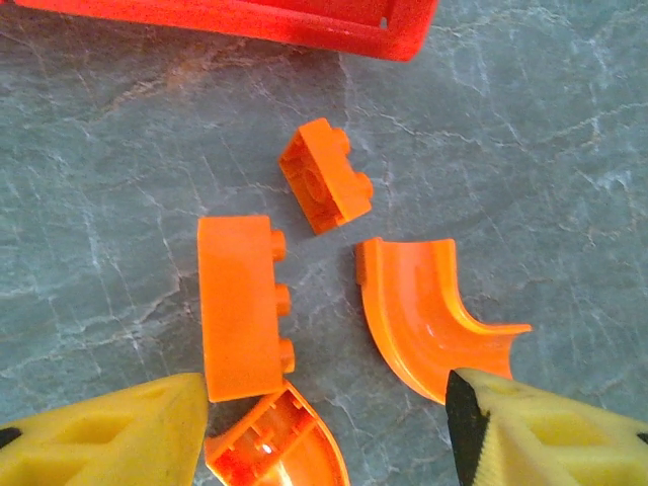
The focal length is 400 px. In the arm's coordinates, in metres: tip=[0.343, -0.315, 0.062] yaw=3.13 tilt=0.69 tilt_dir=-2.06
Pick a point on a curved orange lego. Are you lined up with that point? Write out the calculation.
Curved orange lego: at (426, 334)
Spot straight below the gripper: (299, 377)
Gap right in the image ≈ 0.052 m
Gap up in the image ≈ 0.010 m
Image right, in the arm's axes = (cos(yaw), sin(yaw)) = (cos(3.13), sin(3.13)) = (-1.000, 0.012)
Image up, in the arm's axes = (-sin(yaw), cos(yaw)) = (-0.012, -1.000)
Move = gap right × image right + gap up × image up = 0.052 × (-1.000, 0.012) + 0.010 × (-0.012, -1.000) = (-0.052, -0.009) m
New position = tip + move = (0.343, -0.315) + (-0.052, -0.009) = (0.291, -0.324) m
Length of the move = √((-0.052)² + (-0.009)²) = 0.053 m
Lined up (within 0.02 m)? 0.053 ≥ 0.02, so no
